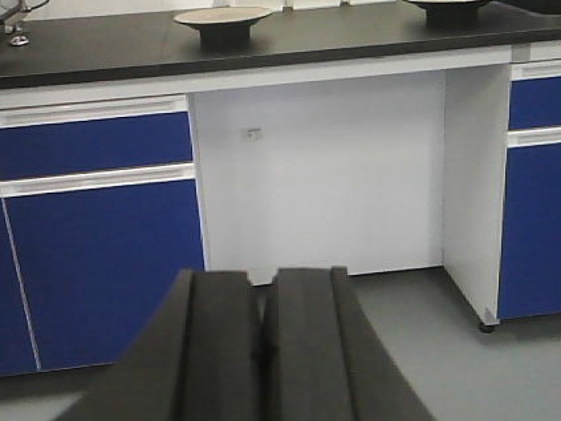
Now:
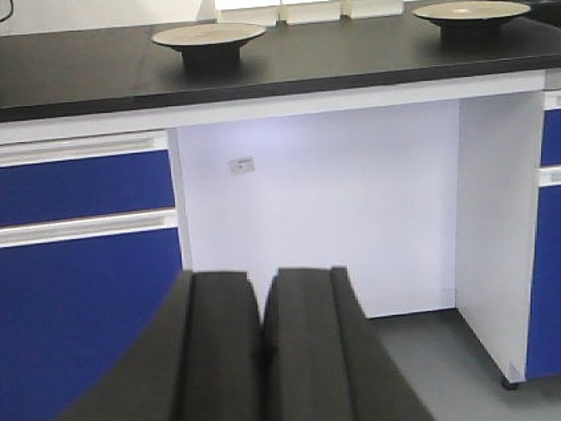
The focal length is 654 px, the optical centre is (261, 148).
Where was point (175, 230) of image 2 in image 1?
[193, 181]
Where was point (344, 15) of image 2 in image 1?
[344, 2]
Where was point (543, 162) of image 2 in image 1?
[510, 126]
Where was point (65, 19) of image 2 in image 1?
[95, 5]
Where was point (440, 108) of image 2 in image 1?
[429, 84]
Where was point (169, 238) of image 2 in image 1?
[187, 188]
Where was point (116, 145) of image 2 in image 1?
[143, 106]
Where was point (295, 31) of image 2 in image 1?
[299, 14]
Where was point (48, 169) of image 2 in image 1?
[86, 126]
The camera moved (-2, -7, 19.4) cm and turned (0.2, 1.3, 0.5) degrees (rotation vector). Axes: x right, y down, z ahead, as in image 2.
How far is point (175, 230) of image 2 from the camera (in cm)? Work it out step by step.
Same point in image 1: (193, 181)
Lens distortion: small
Corrected for the turn = (193, 181) rotated by (-0.2, -1.3, -0.5) degrees = (178, 184)
Shift in y = 184 - 230 = -46 px
Pixels from centre = 184 - 148 = 36 px
Depth = (focal length * move down - pixels from centre * move ahead) / shift = (654 * (-7) - 36 * 19.4) / (-46) = (-4578 - 698.4) / (-46) = -5276.4 / (-46) = 114.7 cm
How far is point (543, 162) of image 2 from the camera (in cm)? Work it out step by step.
Same point in image 1: (510, 126)
Lens distortion: small
Corrected for the turn = (510, 126) rotated by (-0.2, -1.3, -0.5) degrees = (493, 126)
Shift in x = 493 - 543 = -50 px
Pixels from centre = 493 - 261 = 232 px
Depth = (focal length * move right - pixels from centre * move ahead) / shift = (654 * (-2) - 232 * 19.4) / (-50) = (-1308 - 4500.8) / (-50) = -5808.8 / (-50) = 116.2 cm
